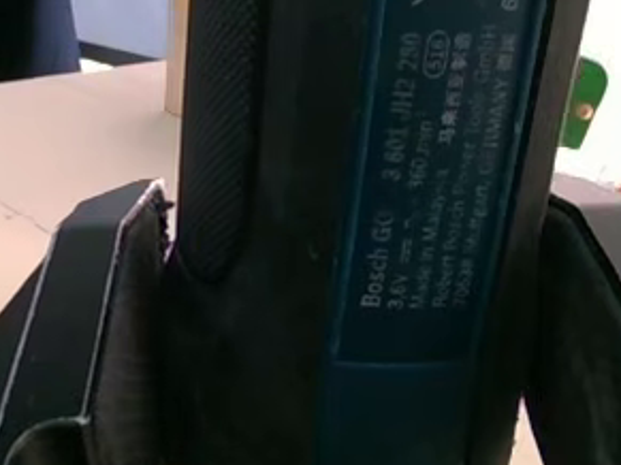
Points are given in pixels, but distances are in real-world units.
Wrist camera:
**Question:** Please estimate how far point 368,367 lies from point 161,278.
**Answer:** 0.024m.

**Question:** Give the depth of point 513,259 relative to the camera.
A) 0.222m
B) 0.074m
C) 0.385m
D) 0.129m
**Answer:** B

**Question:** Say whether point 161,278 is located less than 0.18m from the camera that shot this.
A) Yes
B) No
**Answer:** A

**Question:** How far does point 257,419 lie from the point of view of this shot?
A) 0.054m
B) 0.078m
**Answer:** B

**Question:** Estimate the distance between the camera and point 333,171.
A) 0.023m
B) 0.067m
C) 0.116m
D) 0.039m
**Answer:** B

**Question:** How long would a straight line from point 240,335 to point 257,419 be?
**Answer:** 0.008m.

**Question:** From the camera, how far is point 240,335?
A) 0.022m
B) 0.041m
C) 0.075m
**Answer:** C

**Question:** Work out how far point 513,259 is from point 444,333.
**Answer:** 0.009m.

